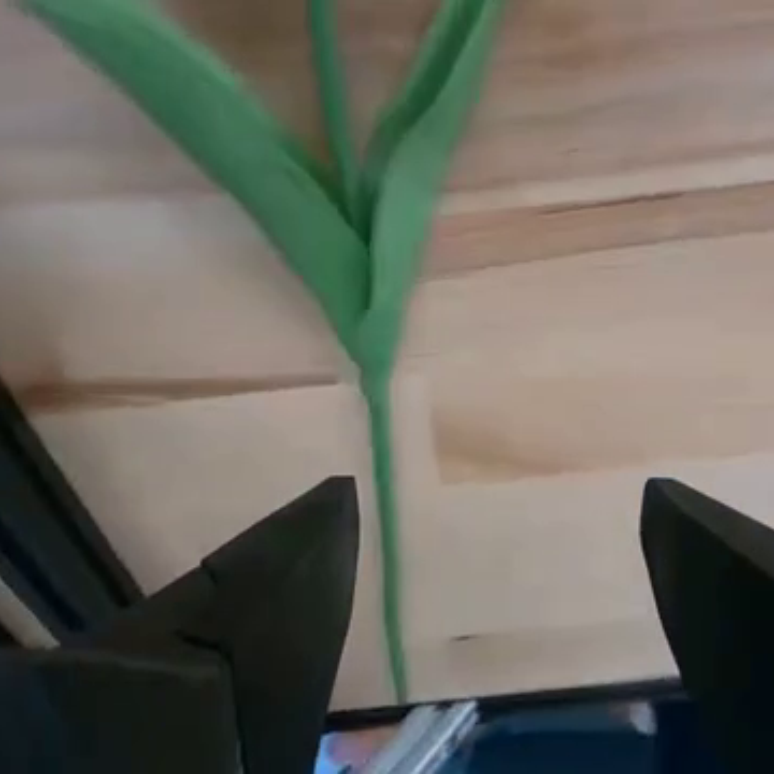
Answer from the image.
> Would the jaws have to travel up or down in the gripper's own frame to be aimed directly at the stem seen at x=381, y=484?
To aim directly at the stem seen at x=381, y=484, the end effector must shift, in its own frame, down.
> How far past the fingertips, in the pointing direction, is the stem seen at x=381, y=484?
The approach depth from the fingertips to the stem seen at x=381, y=484 is about 0.107 m.
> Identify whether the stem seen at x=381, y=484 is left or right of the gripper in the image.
To bring the tool in line with the stem seen at x=381, y=484, nudge it left.
